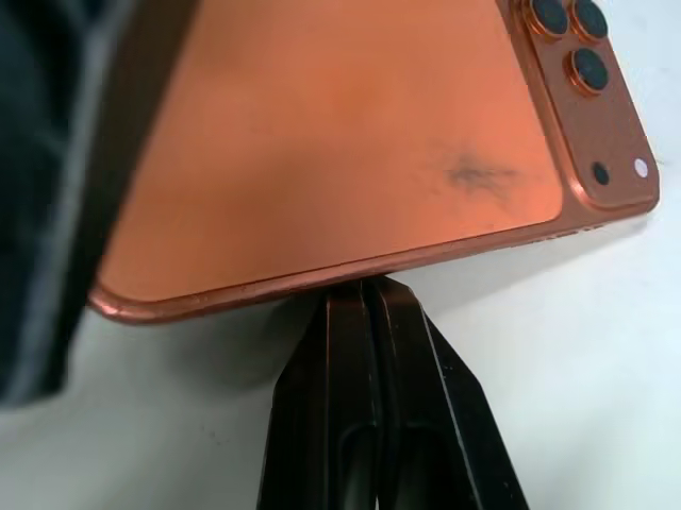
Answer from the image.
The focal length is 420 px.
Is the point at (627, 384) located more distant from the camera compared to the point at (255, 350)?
Yes
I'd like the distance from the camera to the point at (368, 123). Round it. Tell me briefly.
9 centimetres.
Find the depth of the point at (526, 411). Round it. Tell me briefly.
The point at (526, 411) sits about 11 centimetres away.
